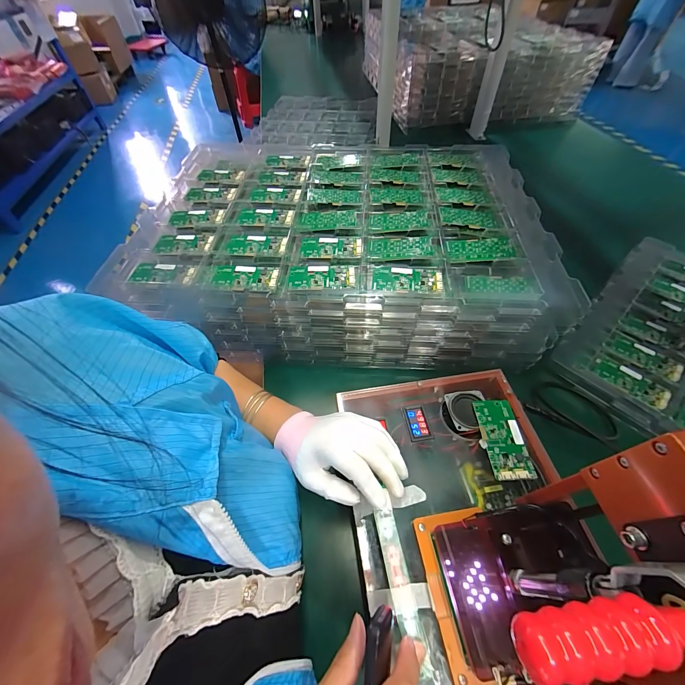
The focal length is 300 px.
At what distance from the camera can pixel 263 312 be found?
42.2 centimetres

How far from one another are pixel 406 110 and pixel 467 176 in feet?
2.31

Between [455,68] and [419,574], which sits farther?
[455,68]

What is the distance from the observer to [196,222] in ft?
1.70

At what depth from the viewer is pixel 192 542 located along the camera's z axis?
7.27 inches

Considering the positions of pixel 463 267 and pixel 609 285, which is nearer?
pixel 463 267

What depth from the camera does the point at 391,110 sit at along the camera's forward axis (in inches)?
44.78

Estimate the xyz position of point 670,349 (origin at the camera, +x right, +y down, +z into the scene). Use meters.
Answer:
(0.548, 0.011, 0.504)

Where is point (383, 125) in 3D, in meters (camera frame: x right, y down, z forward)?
(0.163, -0.864, 1.201)

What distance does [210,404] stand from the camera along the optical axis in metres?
0.25

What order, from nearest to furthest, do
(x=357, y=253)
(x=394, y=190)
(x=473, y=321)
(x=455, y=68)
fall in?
(x=473, y=321), (x=357, y=253), (x=394, y=190), (x=455, y=68)

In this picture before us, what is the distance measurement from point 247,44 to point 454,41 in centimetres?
167.6

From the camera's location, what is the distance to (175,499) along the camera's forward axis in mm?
180

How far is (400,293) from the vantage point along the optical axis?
1.345 ft

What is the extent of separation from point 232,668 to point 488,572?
0.734 feet

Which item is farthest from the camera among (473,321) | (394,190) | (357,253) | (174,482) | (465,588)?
(394,190)

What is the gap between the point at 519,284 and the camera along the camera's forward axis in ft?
1.38

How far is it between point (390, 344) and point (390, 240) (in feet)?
0.53

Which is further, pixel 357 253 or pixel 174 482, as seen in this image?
pixel 357 253

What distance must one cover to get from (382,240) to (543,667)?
45.8 cm

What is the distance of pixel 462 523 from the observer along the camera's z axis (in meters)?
0.29

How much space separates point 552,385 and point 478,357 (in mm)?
141

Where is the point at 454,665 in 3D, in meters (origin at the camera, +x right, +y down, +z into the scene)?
(0.092, 0.264, 0.247)
